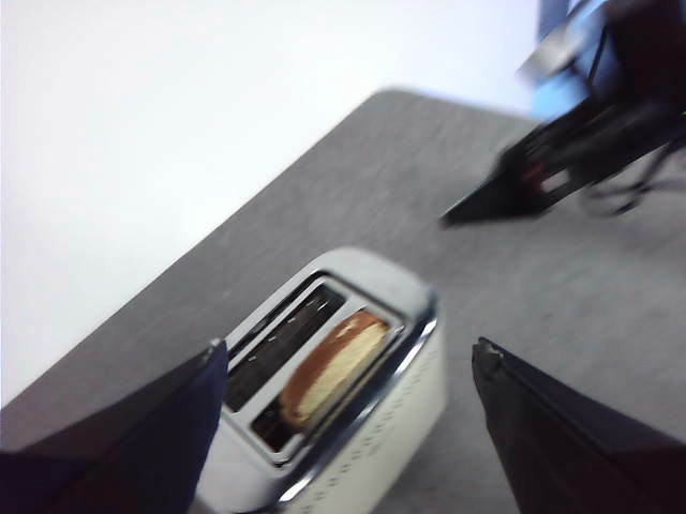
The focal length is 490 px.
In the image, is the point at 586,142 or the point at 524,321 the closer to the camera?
the point at 586,142

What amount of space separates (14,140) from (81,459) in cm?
62.0

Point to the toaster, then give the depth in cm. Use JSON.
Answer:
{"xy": [366, 412], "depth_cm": 37.8}

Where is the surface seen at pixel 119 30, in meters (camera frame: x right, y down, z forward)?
(-0.287, -0.282, 0.606)

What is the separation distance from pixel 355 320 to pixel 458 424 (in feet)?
0.651

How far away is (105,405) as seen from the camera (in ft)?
2.108

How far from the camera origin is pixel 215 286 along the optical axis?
74.6cm

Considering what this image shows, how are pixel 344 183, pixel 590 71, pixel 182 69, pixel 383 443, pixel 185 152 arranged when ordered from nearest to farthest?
1. pixel 590 71
2. pixel 383 443
3. pixel 182 69
4. pixel 185 152
5. pixel 344 183

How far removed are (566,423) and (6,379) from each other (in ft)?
2.505

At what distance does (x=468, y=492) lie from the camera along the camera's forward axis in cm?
48.9

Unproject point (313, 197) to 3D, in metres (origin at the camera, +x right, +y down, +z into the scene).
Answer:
(-0.066, -0.105, 0.846)

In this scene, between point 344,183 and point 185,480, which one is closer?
point 185,480

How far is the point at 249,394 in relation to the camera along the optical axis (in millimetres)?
412

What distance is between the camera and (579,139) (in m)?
0.325

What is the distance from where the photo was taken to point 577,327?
0.589 m

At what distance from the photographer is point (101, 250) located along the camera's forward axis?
692 millimetres

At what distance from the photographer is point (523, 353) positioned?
1.899 ft

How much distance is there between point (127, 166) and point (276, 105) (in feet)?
0.933
